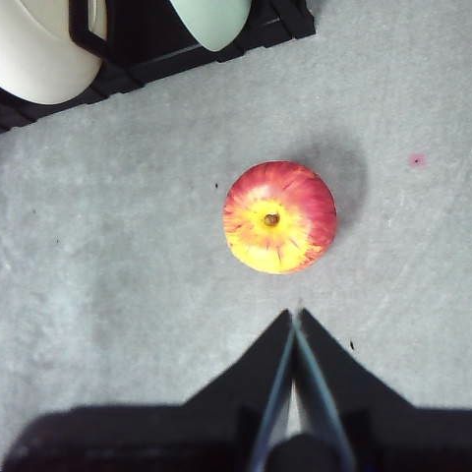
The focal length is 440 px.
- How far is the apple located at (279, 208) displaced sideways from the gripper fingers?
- Left 0.4 inches.
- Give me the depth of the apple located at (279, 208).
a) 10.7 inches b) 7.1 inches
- a
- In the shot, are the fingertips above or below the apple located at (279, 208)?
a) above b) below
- b
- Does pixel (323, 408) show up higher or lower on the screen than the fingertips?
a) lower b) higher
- a
